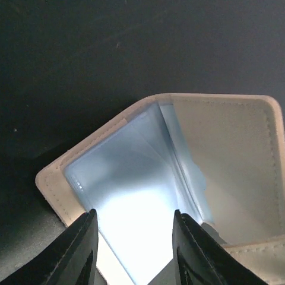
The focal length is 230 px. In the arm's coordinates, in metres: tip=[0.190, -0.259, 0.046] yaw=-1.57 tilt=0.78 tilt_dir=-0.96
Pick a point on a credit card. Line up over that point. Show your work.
Credit card: at (128, 190)
Spot straight below the gripper: (100, 208)
Error right in the image ≈ 0.016 m
Error up in the image ≈ 0.007 m
Image right, in the arm's axes = (cos(yaw), sin(yaw)) = (cos(-1.57), sin(-1.57)) = (0.001, -1.000)
Image up, in the arm's axes = (-sin(yaw), cos(yaw)) = (1.000, 0.001)
Move = error right × image right + error up × image up = 0.016 × (0.001, -1.000) + 0.007 × (1.000, 0.001) = (0.007, -0.016) m
New position = tip + move = (0.190, -0.259) + (0.007, -0.016) = (0.197, -0.275) m
Length of the move = √(0.007² + (-0.016)²) = 0.017 m
Lined up before moving (within 0.02 m)? 0.017 < 0.02, so yes
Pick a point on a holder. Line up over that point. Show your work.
Holder: at (229, 149)
Spot straight below the gripper: (100, 208)
Error right in the image ≈ 0.031 m
Error up in the image ≈ 0.031 m
Image right, in the arm's axes = (cos(yaw), sin(yaw)) = (cos(-1.57), sin(-1.57)) = (0.001, -1.000)
Image up, in the arm's axes = (-sin(yaw), cos(yaw)) = (1.000, 0.001)
Move = error right × image right + error up × image up = 0.031 × (0.001, -1.000) + 0.031 × (1.000, 0.001) = (0.031, -0.031) m
New position = tip + move = (0.190, -0.259) + (0.031, -0.031) = (0.221, -0.290) m
Length of the move = √(0.031² + (-0.031)²) = 0.044 m
Lined up before moving (within 0.02 m)? 0.044 ≥ 0.02, so no
